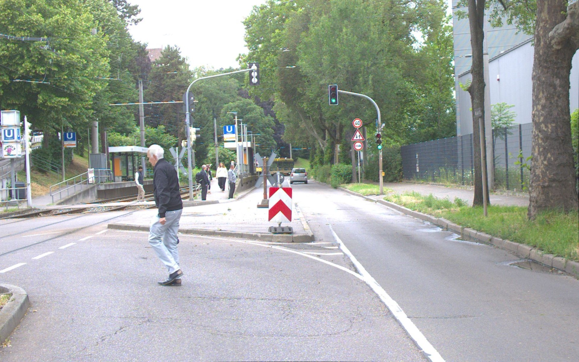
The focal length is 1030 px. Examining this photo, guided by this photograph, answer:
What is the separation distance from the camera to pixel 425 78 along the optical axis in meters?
80.0

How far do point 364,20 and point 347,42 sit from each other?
2.11 m

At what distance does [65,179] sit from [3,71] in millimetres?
9142

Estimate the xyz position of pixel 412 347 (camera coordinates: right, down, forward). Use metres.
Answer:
(1.06, 1.44, 8.83)

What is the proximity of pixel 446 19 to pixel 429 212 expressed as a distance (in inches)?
1662

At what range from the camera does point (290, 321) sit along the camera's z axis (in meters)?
10.4

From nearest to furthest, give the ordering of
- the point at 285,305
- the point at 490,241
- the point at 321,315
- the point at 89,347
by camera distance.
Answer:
the point at 89,347 → the point at 321,315 → the point at 285,305 → the point at 490,241

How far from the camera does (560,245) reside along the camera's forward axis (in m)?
16.8

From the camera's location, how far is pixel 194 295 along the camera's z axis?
12.3 metres

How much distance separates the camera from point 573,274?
603 inches

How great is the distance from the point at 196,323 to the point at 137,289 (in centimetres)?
300

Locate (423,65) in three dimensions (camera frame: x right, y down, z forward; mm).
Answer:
(9697, -7940, 73868)

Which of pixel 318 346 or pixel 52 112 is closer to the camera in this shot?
pixel 318 346

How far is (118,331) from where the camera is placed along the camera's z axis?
9.51 meters

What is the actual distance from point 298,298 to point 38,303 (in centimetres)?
295

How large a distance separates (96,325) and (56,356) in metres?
1.58

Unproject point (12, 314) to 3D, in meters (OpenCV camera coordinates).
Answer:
(-2.63, 1.30, 9.88)

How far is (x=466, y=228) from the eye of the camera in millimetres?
24890

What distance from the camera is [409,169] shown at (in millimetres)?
76337

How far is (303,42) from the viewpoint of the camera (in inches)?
2995

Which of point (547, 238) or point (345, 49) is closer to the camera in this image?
point (547, 238)

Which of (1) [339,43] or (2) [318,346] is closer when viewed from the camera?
(2) [318,346]

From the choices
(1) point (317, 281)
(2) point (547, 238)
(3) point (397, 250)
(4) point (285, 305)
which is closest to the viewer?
(4) point (285, 305)
